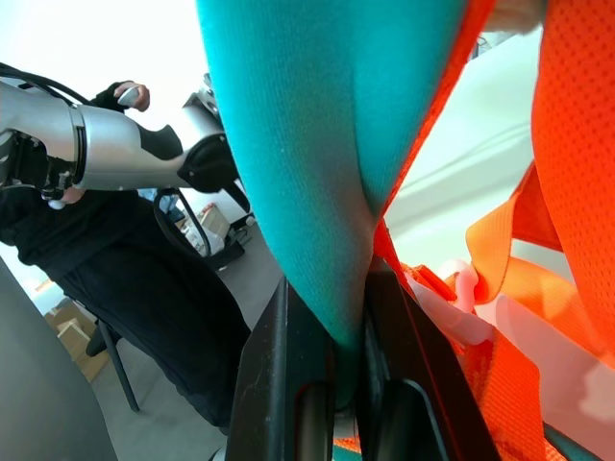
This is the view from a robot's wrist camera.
(1) Are the camera and the teal strap @ (307, 144) more than 7.7 centimeters apart? Return a boolean.
Solution: false
(2) Depth reading at pixel (233, 436)? (Unit: centimetres) Digits only.
Solution: 5.4
(3) Estimate the distance between the camera and pixel (357, 322). (Unit: centimetres) Digits only.
Solution: 6.5
